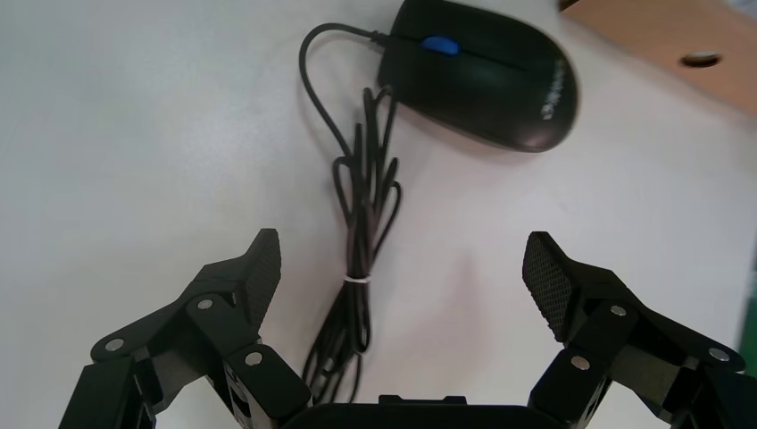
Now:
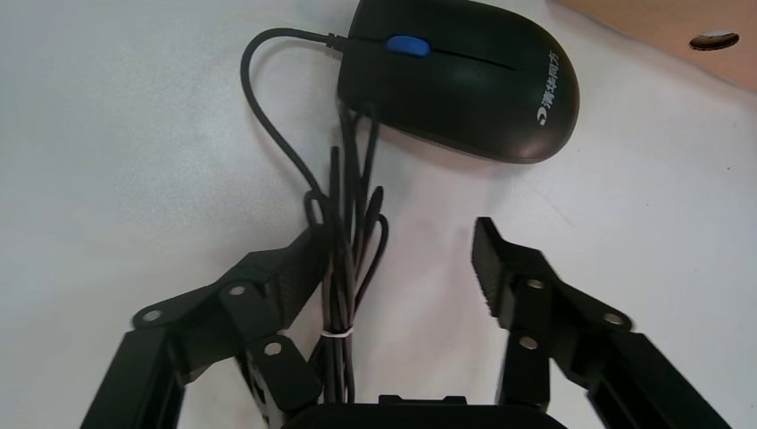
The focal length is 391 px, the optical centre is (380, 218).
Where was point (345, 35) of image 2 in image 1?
[387, 33]
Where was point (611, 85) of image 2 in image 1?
[603, 94]
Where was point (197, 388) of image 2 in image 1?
hidden
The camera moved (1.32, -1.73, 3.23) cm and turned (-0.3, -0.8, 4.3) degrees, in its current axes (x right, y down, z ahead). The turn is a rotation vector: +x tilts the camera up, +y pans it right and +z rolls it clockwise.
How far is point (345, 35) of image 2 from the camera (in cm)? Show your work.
In image 1: (387, 33)
Lens distortion: small
With the camera's turn undone = (387, 33) rotated by (0.3, 0.8, -4.3) degrees = (378, 30)
Parallax in x = 378 - 345 = 33 px
Pixels from centre = 378 - 380 = -2 px
Depth = (focal length * move right - pixels from centre * move ahead) / parallax = (391 * 1.32 - (-2) * 3.23) / 33 = (516.12 - (-6.46)) / 33 = 522.58 / 33 = 15.8 cm
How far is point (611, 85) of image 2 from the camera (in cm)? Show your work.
In image 1: (603, 94)
Lens distortion: small
With the camera's turn undone = (603, 94) rotated by (0.3, 0.8, -4.3) degrees = (601, 74)
Parallax in y = 74 - 85 = -11 px
Pixels from centre = 74 - 218 = -144 px
Depth = (focal length * move down - pixels from centre * move ahead) / parallax = (391 * (-1.73) - (-144) * 3.23) / (-11) = (-676.43 - (-465.12)) / (-11) = -211.31 / (-11) = 19.2 cm
